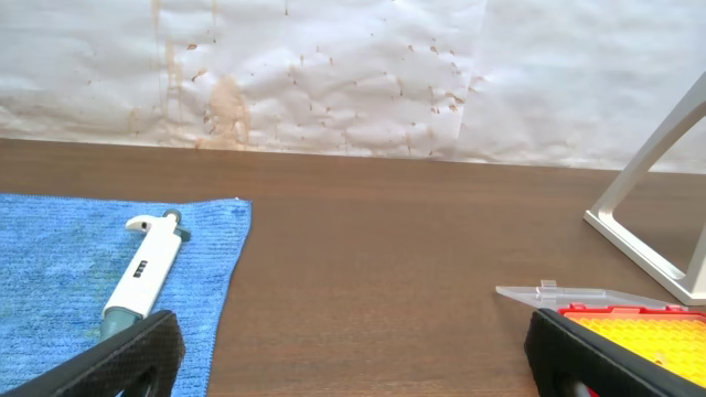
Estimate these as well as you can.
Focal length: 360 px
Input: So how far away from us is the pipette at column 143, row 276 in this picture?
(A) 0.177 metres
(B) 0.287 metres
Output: (B)
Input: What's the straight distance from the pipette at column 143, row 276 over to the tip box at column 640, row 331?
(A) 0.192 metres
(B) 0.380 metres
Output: (B)
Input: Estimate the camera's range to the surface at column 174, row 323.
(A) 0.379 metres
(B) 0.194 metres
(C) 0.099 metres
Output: (C)
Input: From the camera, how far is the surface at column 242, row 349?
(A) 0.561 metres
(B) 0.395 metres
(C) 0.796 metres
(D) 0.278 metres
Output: (D)
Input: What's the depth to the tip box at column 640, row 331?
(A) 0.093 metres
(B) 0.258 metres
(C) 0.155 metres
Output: (B)
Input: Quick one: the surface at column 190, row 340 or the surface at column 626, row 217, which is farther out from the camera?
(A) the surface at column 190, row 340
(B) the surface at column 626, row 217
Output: (B)
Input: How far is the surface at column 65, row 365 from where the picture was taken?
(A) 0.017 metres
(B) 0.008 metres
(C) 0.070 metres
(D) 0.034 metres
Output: (C)
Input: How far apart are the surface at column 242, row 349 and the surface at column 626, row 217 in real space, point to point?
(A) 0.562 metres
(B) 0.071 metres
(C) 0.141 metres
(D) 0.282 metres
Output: (A)
